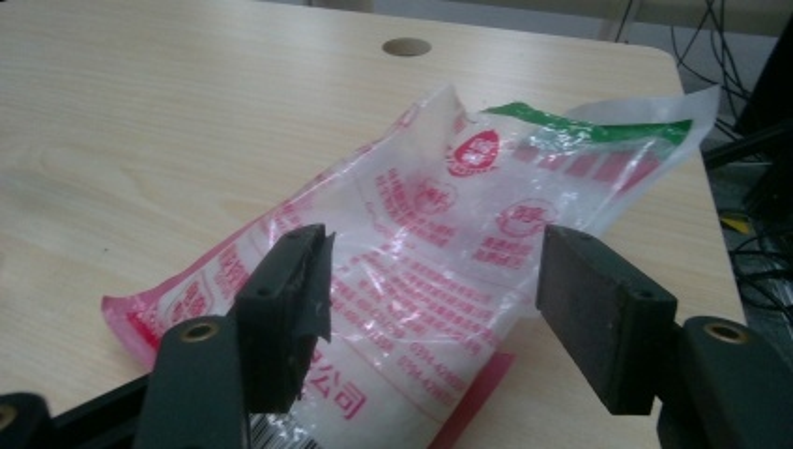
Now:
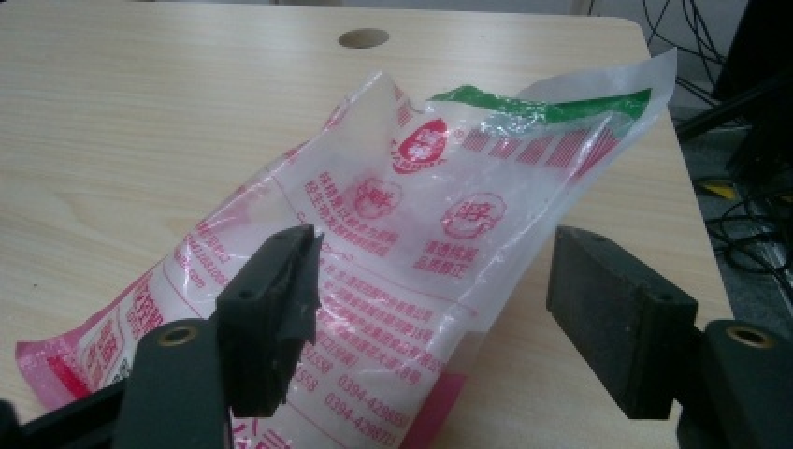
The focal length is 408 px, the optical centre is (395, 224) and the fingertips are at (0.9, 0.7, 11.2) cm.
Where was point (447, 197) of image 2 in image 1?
[501, 200]
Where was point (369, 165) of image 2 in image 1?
[427, 166]
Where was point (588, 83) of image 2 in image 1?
[633, 109]
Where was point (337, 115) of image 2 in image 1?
[407, 118]
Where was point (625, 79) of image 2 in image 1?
[668, 109]
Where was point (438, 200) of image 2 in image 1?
[492, 202]
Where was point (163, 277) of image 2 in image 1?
[251, 247]
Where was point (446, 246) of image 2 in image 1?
[501, 242]
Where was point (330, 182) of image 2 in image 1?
[396, 178]
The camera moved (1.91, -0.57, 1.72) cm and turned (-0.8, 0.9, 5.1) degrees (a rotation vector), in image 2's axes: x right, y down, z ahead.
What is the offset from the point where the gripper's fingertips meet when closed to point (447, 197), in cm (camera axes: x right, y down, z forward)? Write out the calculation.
In image 1: (501, 200)
Lens distortion: small
With the camera's turn undone = (501, 200) rotated by (0.8, -0.9, -5.1) degrees = (492, 185)
Shift in x = 492 - 447 = 45 px
Pixels from centre = 492 - 395 = 97 px
Depth = (focal length * move right - pixels from centre * move ahead) / shift = (408 * 1.91 - 97 * 1.72) / 45 = (779.28 - 166.84) / 45 = 612.44 / 45 = 13.6 cm
Right of the camera = (x - centre x) * depth / focal length = (447 - 395) * 13.6 / 408 = 1.7 cm
Down from the camera = (y - centre y) * depth / focal length = (197 - 224) * 13.6 / 408 = -0.9 cm
From the fingertips = (right, down, depth) - fingertips = (1.7, -0.9, 13.6) - (0.9, 0.7, 11.2) = (0.8, -1.6, 2.4) cm
Between the fingers? no
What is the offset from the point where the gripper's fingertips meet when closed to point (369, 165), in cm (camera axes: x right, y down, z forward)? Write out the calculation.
In image 1: (427, 166)
Lens distortion: small
With the camera's turn undone = (427, 166) rotated by (0.8, -0.9, -5.1) degrees = (415, 158)
Shift in x = 415 - 369 = 46 px
Pixels from centre = 415 - 395 = 20 px
Depth = (focal length * move right - pixels from centre * move ahead) / shift = (408 * 1.91 - 20 * 1.72) / 46 = (779.28 - 34.4) / 46 = 744.88 / 46 = 16.2 cm
Right of the camera = (x - centre x) * depth / focal length = (369 - 395) * 16.2 / 408 = -1.0 cm
Down from the camera = (y - centre y) * depth / focal length = (165 - 224) * 16.2 / 408 = -2.3 cm
From the fingertips = (right, down, depth) - fingertips = (-1.0, -2.3, 16.2) - (0.9, 0.7, 11.2) = (-1.9, -3.0, 5.0) cm
Between the fingers? no
